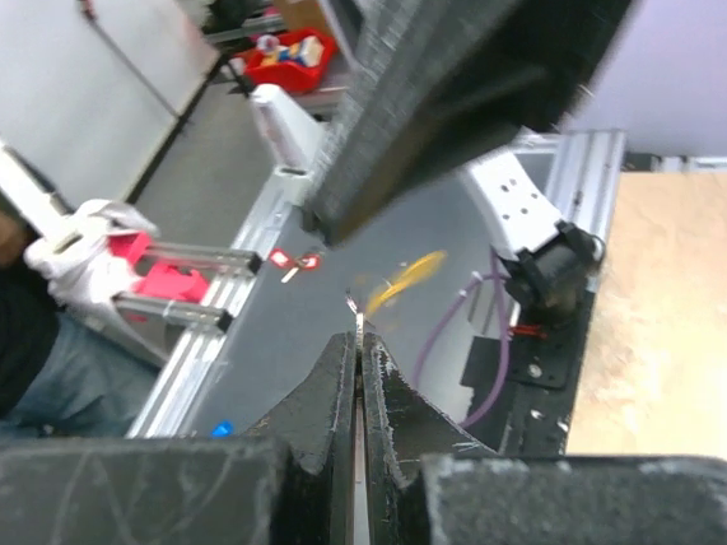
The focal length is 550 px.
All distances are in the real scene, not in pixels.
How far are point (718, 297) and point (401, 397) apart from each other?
631 mm

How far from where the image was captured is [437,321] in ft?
2.339

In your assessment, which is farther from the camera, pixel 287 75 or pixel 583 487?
pixel 287 75

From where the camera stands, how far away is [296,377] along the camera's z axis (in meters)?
0.754

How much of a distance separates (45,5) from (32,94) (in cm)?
38.7

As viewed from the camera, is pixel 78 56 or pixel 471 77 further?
pixel 78 56

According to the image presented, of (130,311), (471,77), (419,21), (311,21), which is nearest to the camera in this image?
(419,21)

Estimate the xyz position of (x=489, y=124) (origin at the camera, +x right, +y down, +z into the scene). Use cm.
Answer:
(3.9, -4.5, 16.9)

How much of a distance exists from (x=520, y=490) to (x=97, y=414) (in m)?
1.192

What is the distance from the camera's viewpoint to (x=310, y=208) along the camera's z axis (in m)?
0.138

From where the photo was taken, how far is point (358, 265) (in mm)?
823

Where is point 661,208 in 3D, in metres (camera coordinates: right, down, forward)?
(0.373, -0.081, 0.688)

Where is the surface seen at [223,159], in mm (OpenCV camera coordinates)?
(-681, -547, 2694)

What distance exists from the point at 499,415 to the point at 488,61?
0.521m

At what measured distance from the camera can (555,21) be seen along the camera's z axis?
14.6 centimetres

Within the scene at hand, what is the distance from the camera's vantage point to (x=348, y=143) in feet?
0.437

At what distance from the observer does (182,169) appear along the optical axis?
279.0 cm

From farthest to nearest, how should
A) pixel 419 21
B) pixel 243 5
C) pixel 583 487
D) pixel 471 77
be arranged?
pixel 243 5 → pixel 471 77 → pixel 419 21 → pixel 583 487

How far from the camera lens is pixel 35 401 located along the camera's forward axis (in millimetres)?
989

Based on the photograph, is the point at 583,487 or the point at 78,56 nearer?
the point at 583,487

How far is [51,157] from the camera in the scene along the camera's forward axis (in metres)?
2.387

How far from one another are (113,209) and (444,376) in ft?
2.224

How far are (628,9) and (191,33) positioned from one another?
329.5 centimetres
